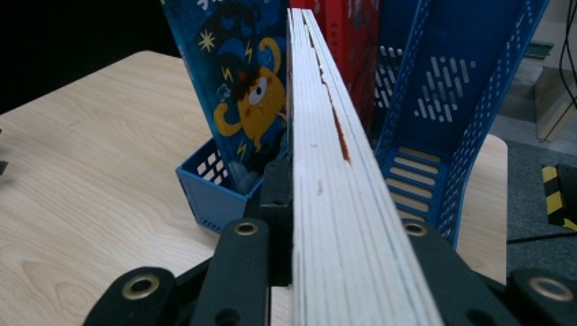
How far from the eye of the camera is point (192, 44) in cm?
23.7

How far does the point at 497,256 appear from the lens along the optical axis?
1.003ft

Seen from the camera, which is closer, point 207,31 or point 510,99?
point 207,31

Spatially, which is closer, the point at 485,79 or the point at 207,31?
the point at 207,31

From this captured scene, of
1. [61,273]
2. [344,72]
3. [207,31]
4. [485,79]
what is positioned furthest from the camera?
[485,79]

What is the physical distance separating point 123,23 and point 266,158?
5.661 ft

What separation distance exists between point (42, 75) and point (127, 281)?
5.896 feet

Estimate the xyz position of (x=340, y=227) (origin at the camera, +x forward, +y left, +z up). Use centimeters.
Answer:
(6.4, -1.1, -1.4)

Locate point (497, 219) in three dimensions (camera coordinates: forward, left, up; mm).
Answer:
(338, -242, -65)

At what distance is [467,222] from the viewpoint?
33.8 cm

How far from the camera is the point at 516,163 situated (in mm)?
1261

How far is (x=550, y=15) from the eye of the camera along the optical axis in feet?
3.55

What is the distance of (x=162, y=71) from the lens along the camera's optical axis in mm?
647

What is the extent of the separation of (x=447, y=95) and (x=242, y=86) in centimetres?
25.5

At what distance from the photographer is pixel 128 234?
13.42 inches

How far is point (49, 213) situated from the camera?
0.37 metres

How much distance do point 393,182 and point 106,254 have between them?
13.82 inches
